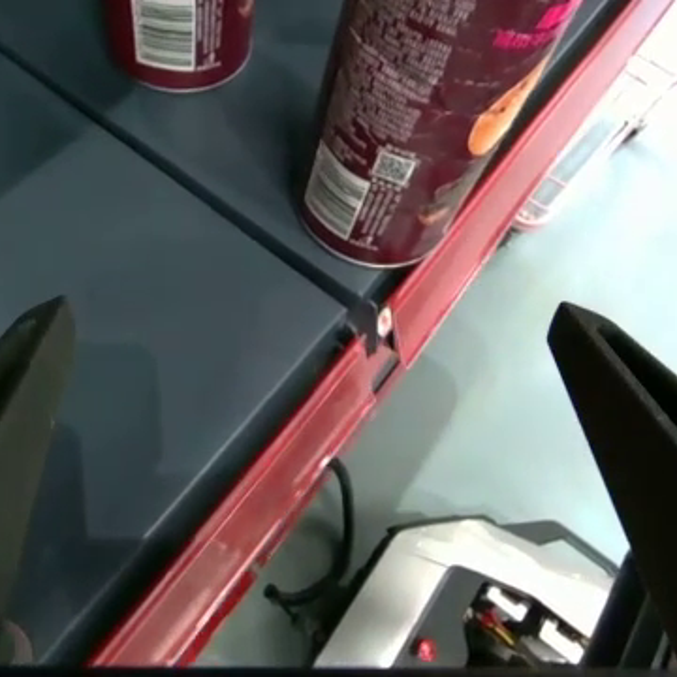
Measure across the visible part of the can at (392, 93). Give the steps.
Actual span ~ 6.1 cm
Opposite edges: (330, 60), (495, 147)
Span in pixels = sqrt((495 - 330)**2 + (147 - 60)**2) = 187 px
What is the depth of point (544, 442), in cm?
123.3
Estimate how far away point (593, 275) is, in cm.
142.2
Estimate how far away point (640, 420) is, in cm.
9.9
